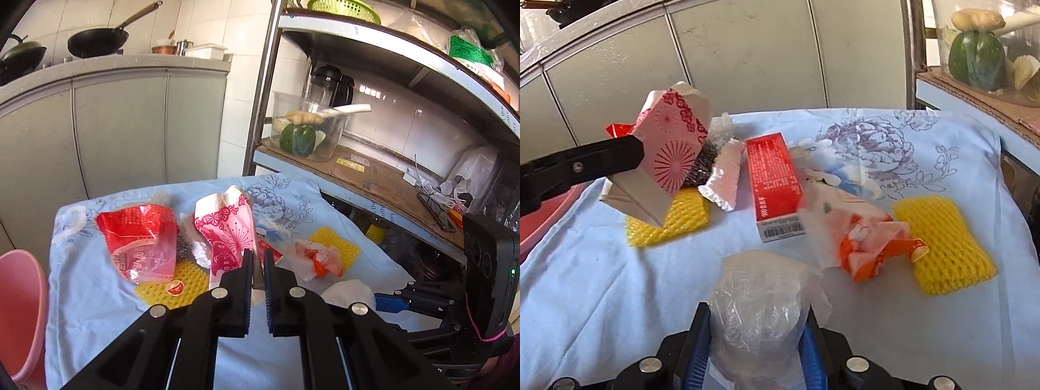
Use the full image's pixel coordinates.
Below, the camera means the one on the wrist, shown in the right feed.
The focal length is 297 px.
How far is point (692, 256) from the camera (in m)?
0.238
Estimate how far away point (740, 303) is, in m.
0.106
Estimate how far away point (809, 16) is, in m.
0.674
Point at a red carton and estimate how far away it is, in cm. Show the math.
Pixel: (773, 185)
Endpoints: (751, 190), (800, 182)
Apparent size = sqrt((800 - 751)**2 + (190 - 182)**2) = 50 px
True size ~ 4.1 cm
Depth = focal length * true size / apparent size = 297 * 4.1 / 50 = 24.4 cm
